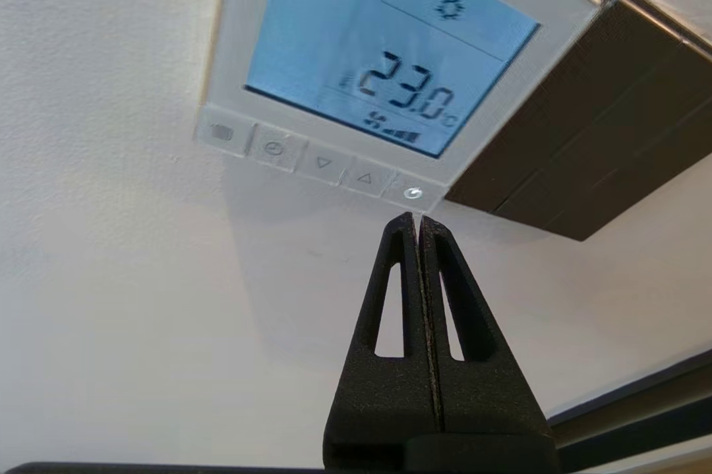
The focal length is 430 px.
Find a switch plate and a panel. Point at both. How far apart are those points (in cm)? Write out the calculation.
Switch plate: pixel (608, 132), depth: about 14.3 cm
Panel: pixel (394, 99), depth: about 12.5 cm
Difference in the image plane: about 7.3 cm
Depth difference = 14.3 - 12.5 = 1.8 cm
Distance = sqrt(difference in the image plane^2 + depth difference^2) = sqrt(7.3^2 + 1.8^2) = 7.5 cm
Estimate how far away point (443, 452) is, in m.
0.064
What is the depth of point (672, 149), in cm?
15.2
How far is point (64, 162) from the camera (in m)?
0.156
